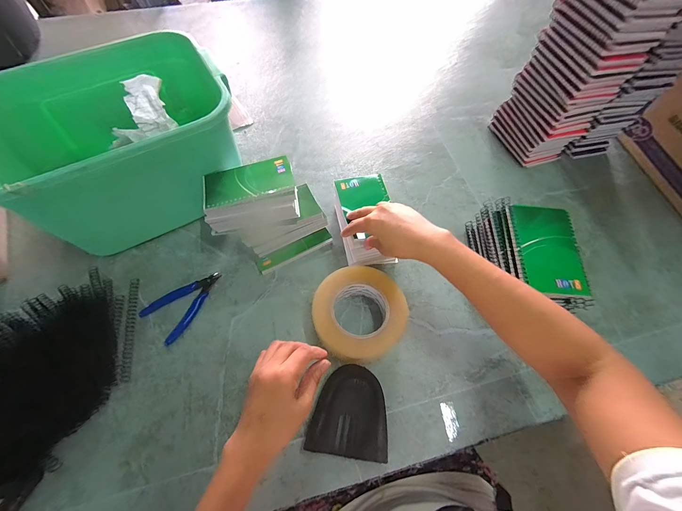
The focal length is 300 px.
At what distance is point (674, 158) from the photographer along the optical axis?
0.559 metres

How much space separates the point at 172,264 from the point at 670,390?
206.8 cm

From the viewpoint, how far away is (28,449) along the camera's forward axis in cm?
37.1

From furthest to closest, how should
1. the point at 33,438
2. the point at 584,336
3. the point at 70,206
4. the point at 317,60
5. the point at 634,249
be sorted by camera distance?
the point at 317,60, the point at 634,249, the point at 70,206, the point at 33,438, the point at 584,336

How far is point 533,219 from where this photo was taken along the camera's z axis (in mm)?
415

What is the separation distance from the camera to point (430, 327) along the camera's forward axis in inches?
18.18

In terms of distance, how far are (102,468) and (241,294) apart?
0.901ft

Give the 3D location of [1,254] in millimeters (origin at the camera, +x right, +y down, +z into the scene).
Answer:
(-571, -2, 501)

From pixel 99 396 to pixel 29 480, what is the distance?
0.107 metres

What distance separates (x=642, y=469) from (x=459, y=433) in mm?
210

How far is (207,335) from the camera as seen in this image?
0.454m

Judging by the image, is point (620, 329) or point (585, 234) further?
point (585, 234)

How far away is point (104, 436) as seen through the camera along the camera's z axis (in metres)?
0.397

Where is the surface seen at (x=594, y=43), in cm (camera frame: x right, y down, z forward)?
(36.8, -30.8, 43.3)

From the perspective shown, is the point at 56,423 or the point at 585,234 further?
the point at 585,234

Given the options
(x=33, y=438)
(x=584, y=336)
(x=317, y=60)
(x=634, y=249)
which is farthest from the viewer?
(x=317, y=60)

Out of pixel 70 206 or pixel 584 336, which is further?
pixel 70 206

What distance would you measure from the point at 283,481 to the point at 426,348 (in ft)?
0.846

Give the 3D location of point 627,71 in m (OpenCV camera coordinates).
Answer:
(0.452, -0.290, 0.470)

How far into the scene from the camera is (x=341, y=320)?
1.520ft

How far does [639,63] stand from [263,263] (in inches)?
26.32

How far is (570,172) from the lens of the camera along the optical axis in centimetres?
61.3

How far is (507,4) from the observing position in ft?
3.032
